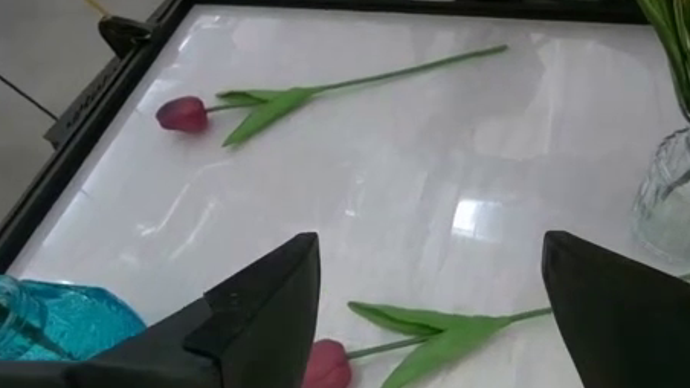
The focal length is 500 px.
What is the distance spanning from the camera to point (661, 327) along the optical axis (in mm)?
65

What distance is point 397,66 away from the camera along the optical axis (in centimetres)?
48.0

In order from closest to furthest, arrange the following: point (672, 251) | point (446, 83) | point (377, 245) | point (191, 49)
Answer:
point (672, 251) < point (377, 245) < point (446, 83) < point (191, 49)

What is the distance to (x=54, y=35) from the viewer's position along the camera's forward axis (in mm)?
2417

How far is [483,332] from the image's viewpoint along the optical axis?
0.33 m

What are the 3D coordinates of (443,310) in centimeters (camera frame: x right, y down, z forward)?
(7.0, 8.2, 34.7)

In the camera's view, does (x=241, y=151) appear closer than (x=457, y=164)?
No

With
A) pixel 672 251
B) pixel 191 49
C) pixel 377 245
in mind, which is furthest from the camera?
pixel 191 49

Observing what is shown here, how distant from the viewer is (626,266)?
8.2cm

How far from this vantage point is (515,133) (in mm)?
406

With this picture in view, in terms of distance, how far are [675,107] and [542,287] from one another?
0.19 m

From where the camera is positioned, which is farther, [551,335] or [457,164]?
[457,164]

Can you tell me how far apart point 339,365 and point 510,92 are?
10.77 inches

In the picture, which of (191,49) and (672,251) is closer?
(672,251)

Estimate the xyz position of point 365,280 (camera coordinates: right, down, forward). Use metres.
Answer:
(0.016, 0.065, 0.375)

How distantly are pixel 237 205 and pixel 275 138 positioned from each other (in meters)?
0.07

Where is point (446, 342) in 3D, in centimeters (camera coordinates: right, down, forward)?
(6.8, 9.8, 32.6)

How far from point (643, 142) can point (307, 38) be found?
34.6 centimetres

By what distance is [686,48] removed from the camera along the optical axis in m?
0.21

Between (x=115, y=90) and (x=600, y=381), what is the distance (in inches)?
22.44

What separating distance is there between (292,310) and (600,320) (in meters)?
0.05

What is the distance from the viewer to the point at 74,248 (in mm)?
464

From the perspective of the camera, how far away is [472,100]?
43.6cm
